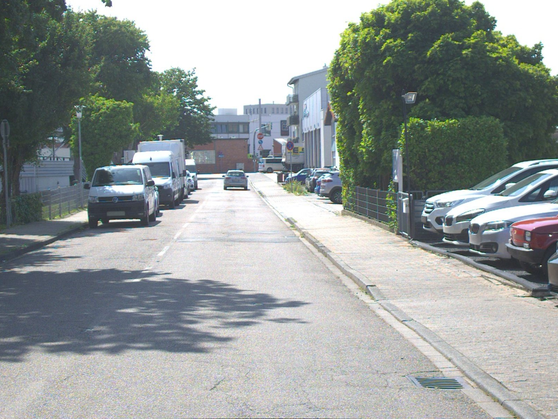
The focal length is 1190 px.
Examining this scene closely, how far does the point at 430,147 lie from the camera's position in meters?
28.8

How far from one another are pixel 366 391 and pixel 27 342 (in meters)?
4.03

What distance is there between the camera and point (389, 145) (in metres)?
32.3

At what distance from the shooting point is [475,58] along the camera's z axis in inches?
1187

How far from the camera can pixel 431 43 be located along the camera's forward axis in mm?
30929

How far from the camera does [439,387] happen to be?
30.8 feet

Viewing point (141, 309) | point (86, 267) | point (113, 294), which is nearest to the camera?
point (141, 309)

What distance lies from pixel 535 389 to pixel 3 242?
69.4 feet

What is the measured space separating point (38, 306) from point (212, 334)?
3702 millimetres

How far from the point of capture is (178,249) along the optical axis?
1014 inches

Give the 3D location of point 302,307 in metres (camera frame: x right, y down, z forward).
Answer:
(0.30, 1.21, 14.87)

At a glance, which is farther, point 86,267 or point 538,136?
point 538,136

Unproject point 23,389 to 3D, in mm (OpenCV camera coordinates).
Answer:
(-1914, 1341, 8926)

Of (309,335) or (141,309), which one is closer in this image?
(309,335)

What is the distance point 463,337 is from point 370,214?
25.6 m

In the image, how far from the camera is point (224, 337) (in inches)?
471

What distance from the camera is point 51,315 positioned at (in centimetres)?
1404

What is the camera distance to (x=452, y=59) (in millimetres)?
30331

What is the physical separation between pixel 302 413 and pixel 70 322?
18.4 feet

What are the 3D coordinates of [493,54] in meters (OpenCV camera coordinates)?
(5.47, -3.94, 30.57)

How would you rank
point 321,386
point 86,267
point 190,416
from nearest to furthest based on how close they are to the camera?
point 190,416 → point 321,386 → point 86,267

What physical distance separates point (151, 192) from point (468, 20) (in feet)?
39.1

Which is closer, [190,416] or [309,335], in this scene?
[190,416]
